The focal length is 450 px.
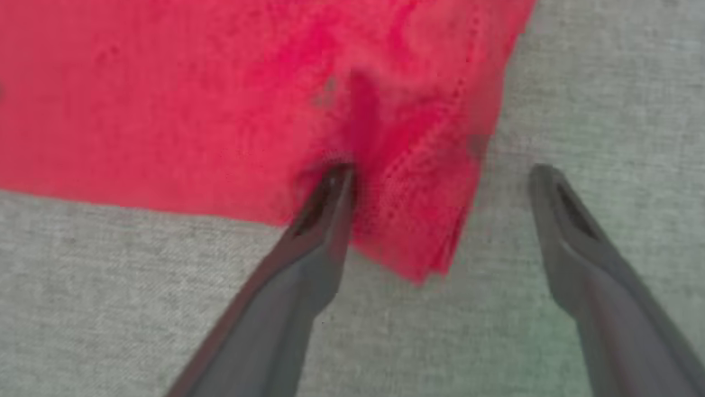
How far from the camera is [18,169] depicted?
116mm

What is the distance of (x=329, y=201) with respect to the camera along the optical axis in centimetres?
9.3

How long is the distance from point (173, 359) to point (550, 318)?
90 millimetres

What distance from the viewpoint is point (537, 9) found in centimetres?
9.3

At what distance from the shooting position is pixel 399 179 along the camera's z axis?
0.312 feet

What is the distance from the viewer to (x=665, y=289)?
9.7cm

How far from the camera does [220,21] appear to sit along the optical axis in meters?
0.10

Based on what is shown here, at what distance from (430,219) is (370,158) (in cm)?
1.9

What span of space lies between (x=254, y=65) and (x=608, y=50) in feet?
0.27

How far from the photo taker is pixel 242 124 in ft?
0.34

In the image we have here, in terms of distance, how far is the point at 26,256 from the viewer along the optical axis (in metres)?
0.12

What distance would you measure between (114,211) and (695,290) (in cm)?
14.0

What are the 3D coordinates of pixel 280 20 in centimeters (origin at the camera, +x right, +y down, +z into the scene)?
(-1.6, -4.0, 10.0)

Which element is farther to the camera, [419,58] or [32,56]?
[32,56]

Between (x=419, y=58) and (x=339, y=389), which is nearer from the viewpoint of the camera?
(x=419, y=58)

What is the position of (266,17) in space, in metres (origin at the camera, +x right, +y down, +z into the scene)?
(-0.019, -0.041, 0.101)

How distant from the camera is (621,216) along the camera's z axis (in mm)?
96

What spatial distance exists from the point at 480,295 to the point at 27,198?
10.9 centimetres

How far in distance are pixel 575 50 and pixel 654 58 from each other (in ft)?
0.06

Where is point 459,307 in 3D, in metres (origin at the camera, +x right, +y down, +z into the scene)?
(0.025, 0.026, 0.104)
